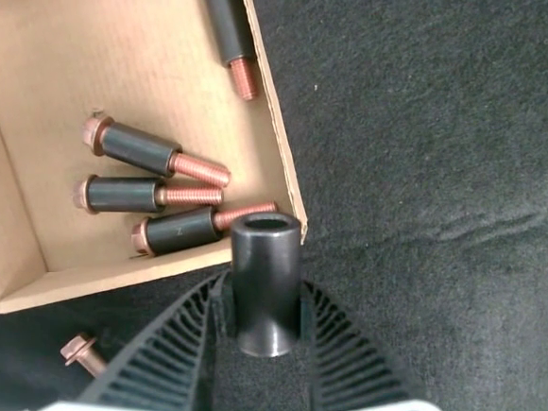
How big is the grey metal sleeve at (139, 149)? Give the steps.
Physical size ≈ 3.5 cm
Edges: (102, 136), (169, 159)
Apparent size = √((169 - 102)² + (159 - 136)²) = 71 px
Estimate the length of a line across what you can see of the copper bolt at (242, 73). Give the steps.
Physical size ≈ 1.8 cm
Edges: (239, 59), (249, 99)
Apparent size = √((249 - 239)² + (99 - 59)²) = 41 px
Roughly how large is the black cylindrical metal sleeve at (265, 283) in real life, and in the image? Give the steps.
Physical size ≈ 4.3 cm
Edges: (265, 213), (267, 356)
Apparent size = √((267 - 265)² + (356 - 213)²) = 143 px
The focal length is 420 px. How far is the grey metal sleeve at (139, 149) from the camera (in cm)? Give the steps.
Distance = focal length · physical size / apparent size = 420 · 3.5 / 71 = 20.7 cm
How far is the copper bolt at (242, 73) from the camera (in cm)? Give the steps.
Distance = focal length · physical size / apparent size = 420 · 1.8 / 41 = 18.4 cm
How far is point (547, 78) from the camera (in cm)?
19.7
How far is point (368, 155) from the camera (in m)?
0.21
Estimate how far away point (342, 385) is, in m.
0.09
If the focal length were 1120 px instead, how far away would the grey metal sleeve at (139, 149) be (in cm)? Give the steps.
Distance = focal length · physical size / apparent size = 1120 · 3.5 / 71 = 55.2 cm
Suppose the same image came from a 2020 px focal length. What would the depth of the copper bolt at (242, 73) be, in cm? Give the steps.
Distance = focal length · physical size / apparent size = 2020 · 1.8 / 41 = 88.7 cm
